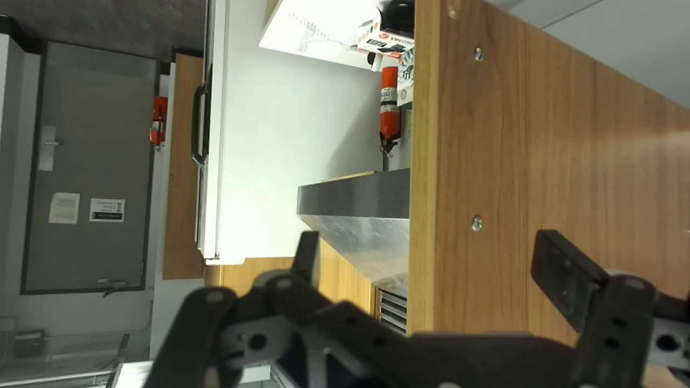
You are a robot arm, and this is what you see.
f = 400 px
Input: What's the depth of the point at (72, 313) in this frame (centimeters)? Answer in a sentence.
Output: The estimated depth of the point at (72, 313) from the camera is 379.2 cm.
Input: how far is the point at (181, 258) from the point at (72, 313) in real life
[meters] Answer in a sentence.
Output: The vector from the point at (72, 313) to the point at (181, 258) has a length of 1.292 m.
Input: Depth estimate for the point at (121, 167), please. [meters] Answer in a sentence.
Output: The range from the camera to the point at (121, 167) is 4.007 m.
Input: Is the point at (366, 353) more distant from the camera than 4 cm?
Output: Yes.
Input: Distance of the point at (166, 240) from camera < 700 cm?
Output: Yes.
